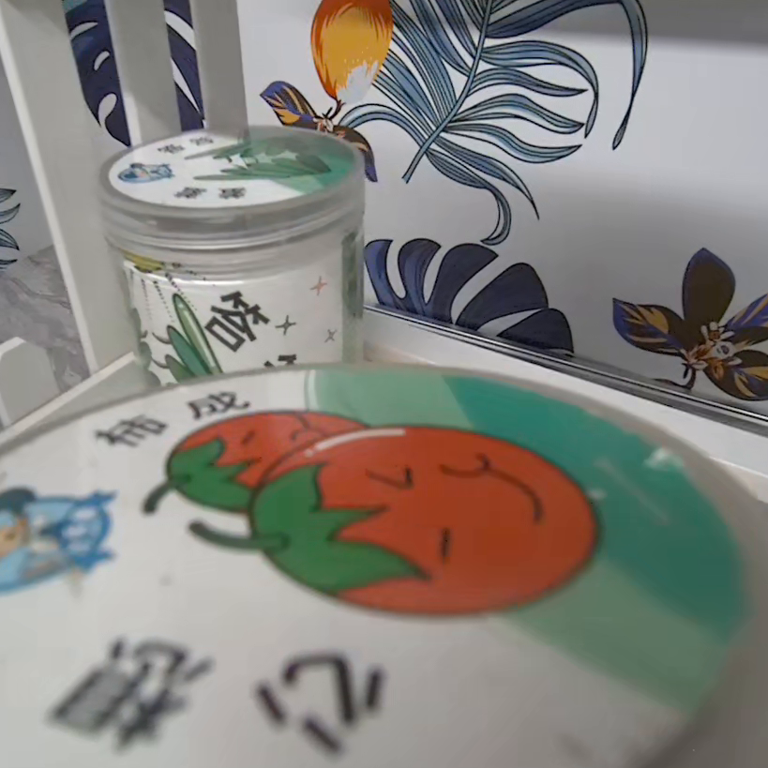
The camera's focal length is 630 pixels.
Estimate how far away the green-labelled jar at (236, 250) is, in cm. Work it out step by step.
Real span: about 7.2 cm
Opposite edges: (121, 265), (361, 234)
Apparent span = sqrt((361 - 121)^2 + (265 - 234)^2) = 242 px
Depth = focal length * real span / apparent span = 630 * 7.2 / 242 = 18.7 cm
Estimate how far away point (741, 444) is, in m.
0.220
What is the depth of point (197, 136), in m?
0.220
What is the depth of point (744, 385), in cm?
47.3
